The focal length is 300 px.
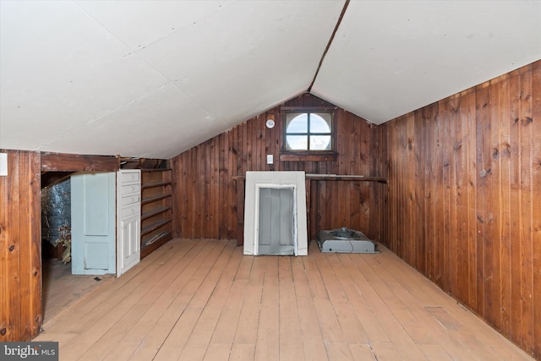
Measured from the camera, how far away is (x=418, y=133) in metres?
3.41

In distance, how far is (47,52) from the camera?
4.15ft

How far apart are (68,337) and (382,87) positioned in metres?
3.51

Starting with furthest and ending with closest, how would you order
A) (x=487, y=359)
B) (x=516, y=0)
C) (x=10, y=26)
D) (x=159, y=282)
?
(x=159, y=282), (x=487, y=359), (x=516, y=0), (x=10, y=26)

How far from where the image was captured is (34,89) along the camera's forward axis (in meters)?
1.43

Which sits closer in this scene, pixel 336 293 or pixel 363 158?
pixel 336 293

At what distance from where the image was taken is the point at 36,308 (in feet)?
7.00

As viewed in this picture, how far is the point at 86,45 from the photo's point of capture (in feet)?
4.37

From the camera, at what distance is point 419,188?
3.40 meters

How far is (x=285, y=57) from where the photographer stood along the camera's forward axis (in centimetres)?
282

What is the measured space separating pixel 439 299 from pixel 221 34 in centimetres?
277

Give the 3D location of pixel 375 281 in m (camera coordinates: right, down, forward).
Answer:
(1.08, 1.04, 3.12)

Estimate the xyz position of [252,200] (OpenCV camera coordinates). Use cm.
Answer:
(-26, 29, 428)

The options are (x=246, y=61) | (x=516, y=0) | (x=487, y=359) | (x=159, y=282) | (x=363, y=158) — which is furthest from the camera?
(x=363, y=158)

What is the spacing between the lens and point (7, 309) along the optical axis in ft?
6.28

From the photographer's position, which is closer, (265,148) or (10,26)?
(10,26)

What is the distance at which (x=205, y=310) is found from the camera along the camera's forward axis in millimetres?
2500

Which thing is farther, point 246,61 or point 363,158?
point 363,158

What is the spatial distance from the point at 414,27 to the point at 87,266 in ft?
12.3

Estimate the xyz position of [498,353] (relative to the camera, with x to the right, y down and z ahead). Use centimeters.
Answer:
(142, 108, 190)

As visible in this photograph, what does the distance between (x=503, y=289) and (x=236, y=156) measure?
12.2 ft

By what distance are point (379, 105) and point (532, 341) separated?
2.76 m

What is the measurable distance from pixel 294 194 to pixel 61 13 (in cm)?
342
